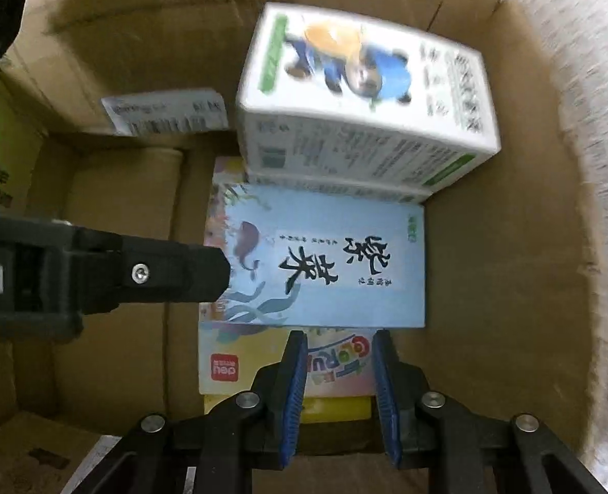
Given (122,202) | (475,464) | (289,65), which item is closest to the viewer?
(475,464)

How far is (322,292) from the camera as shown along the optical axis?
18.1 cm

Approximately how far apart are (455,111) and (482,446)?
0.129 m

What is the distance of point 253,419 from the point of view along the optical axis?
0.071 meters

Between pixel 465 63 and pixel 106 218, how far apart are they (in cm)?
24.5

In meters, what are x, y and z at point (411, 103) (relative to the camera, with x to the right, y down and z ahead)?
(0.043, -0.060, 0.117)

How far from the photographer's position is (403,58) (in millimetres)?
120

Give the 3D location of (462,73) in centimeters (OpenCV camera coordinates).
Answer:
(7.5, -8.7, 12.5)

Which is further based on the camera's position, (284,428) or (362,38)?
(362,38)

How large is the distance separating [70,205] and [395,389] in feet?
0.791

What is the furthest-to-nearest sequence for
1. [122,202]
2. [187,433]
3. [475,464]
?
[122,202]
[187,433]
[475,464]

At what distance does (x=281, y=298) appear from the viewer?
0.179 metres

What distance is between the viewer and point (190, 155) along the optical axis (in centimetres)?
21.2

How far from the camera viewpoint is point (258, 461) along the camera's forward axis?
6.3 cm

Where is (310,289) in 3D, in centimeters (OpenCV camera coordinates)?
(0.3, 2.4, 18.0)

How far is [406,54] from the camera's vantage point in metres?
0.121

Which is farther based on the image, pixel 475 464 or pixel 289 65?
pixel 289 65

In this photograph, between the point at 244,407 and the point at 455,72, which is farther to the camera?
the point at 455,72

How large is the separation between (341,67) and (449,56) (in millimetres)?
62

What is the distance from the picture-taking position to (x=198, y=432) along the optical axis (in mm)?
69

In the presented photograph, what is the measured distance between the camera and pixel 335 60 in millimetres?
114

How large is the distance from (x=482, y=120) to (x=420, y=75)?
0.117ft

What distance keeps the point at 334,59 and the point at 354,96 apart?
0.020m
